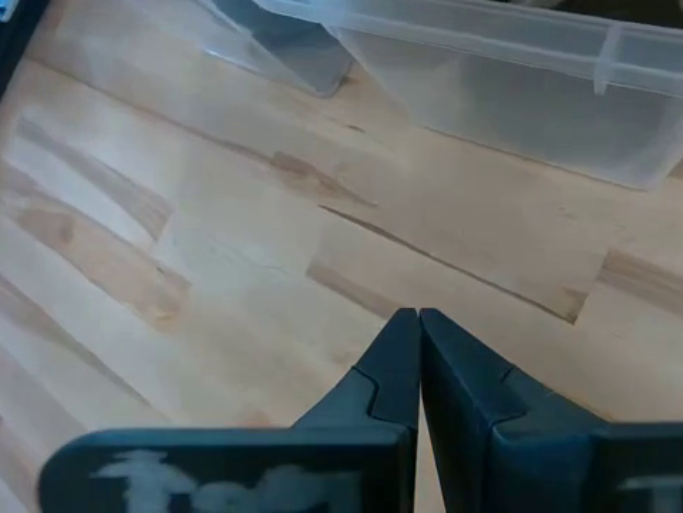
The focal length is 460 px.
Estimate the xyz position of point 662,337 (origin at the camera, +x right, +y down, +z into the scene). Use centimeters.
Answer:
(15.0, 3.8, 20.2)

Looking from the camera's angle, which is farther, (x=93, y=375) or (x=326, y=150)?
(x=93, y=375)

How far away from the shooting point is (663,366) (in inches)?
7.82

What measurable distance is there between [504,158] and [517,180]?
1.5 cm

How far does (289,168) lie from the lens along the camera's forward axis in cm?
32.0

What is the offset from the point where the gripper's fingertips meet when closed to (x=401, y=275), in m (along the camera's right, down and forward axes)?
(0.015, -0.007, 0.161)

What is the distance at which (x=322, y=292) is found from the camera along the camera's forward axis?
291 millimetres

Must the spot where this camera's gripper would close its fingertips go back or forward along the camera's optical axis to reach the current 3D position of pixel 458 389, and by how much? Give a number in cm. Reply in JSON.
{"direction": "back", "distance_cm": 3.6}

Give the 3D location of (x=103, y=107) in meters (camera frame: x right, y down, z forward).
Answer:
(-0.207, -0.130, 0.423)

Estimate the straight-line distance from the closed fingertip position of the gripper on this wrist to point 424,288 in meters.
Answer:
0.155

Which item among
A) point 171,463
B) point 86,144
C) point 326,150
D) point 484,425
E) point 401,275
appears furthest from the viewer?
point 86,144

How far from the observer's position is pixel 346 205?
0.965ft

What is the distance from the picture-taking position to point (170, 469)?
0.118 feet

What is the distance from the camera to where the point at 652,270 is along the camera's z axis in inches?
8.25

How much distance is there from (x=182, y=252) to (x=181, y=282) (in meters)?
0.022

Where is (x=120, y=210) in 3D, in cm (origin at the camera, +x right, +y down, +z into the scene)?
(-17.7, -3.7, 38.8)

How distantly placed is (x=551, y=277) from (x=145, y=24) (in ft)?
1.308

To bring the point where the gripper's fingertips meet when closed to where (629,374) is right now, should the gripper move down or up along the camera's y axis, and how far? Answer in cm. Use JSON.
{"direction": "down", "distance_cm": 3.7}

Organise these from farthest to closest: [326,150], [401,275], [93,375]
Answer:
[93,375] → [326,150] → [401,275]

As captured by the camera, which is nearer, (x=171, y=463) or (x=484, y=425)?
(x=171, y=463)

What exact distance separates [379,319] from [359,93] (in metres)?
0.150

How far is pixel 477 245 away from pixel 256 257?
148mm

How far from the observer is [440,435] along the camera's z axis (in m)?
0.085

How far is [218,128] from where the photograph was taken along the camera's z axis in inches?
14.05

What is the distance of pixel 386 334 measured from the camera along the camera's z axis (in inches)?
3.50

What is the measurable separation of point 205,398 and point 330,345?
3.93 inches

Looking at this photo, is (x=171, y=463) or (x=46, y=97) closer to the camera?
(x=171, y=463)
